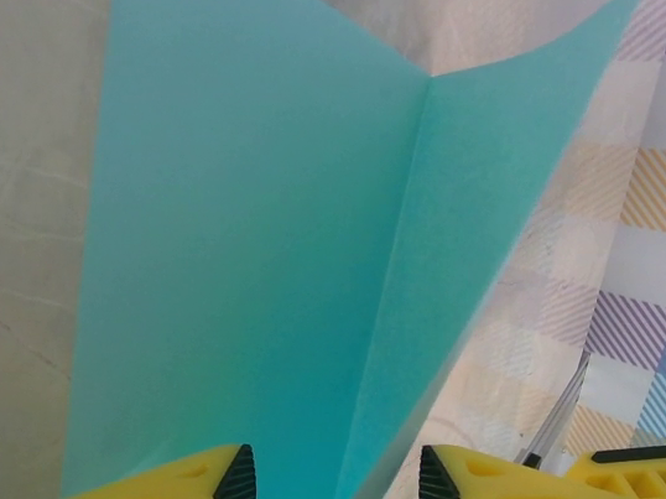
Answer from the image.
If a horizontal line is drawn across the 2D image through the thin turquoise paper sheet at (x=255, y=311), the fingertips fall below it.
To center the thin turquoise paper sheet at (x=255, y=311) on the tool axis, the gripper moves 18 mm left and 18 mm up.
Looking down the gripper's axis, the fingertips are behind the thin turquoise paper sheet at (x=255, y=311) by 29 mm.
